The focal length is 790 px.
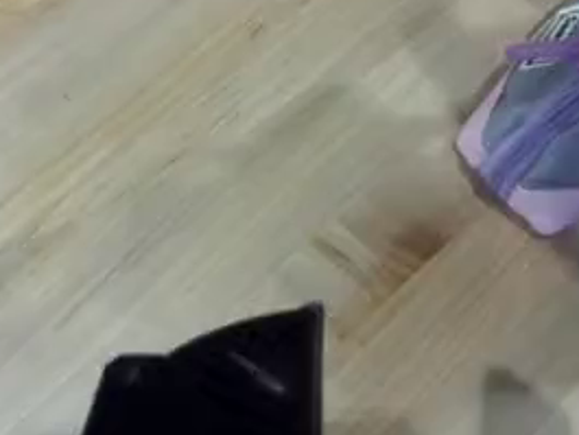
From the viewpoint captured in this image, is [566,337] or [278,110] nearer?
[566,337]

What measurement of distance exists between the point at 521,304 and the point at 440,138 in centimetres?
9.2

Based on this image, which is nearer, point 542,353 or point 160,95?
point 542,353

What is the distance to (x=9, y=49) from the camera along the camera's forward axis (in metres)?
0.403

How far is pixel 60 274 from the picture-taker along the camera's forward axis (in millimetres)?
369

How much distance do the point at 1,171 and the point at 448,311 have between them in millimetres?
222

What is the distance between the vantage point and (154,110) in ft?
1.304

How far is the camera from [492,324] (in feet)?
1.224

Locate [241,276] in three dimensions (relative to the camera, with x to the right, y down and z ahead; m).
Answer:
(-0.022, 0.028, 0.373)

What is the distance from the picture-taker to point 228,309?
36.8 centimetres

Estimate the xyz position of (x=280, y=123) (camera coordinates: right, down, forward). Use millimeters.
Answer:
(-4, -46, 399)

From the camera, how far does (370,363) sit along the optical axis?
0.364 m

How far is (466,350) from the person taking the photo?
0.368 meters

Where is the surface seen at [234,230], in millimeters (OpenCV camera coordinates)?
(-26, 7, 380)

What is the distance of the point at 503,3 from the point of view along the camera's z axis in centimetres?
42.9

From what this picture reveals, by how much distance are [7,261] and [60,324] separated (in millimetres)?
39

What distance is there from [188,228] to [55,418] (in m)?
0.104

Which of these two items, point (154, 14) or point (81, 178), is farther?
point (154, 14)

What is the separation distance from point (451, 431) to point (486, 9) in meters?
0.222

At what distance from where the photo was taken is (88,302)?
366 millimetres

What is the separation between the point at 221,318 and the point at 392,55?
0.162 metres
